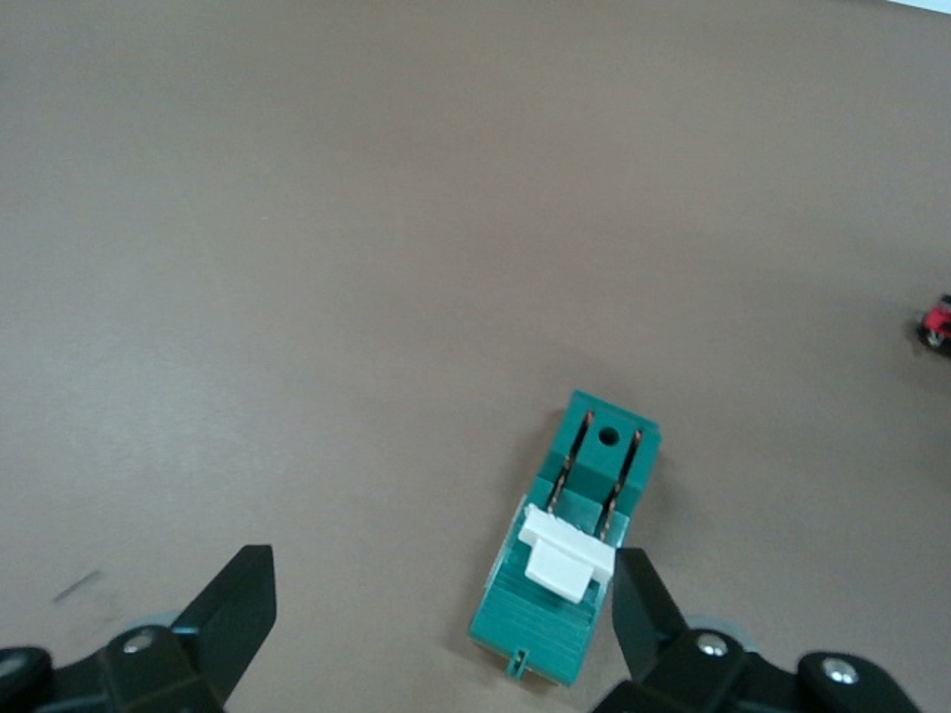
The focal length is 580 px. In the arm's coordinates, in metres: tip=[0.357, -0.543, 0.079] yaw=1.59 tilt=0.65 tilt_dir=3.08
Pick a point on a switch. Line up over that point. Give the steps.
Switch: at (577, 562)
Spot straight below the gripper: (445, 627)
Gap right in the picture ≈ 0.049 m
Gap up in the picture ≈ 0.016 m
Picture right, in the arm's axes = (cos(yaw), sin(yaw)) = (cos(1.59), sin(1.59)) = (-0.019, 1.000)
Picture up, in the arm's axes = (-sin(yaw), cos(yaw)) = (-1.000, -0.019)
Move = gap right · picture right + gap up · picture up = 0.049 · (-0.019, 1.000) + 0.016 · (-1.000, -0.019) = (-0.017, 0.049) m
Target = tip + move = (0.357, -0.543) + (-0.017, 0.049) = (0.340, -0.494) m
Distance to move = √((-0.017)² + 0.049²) = 0.052 m
Already lined up (within 0.02 m)? 0.052 ≥ 0.02, so no
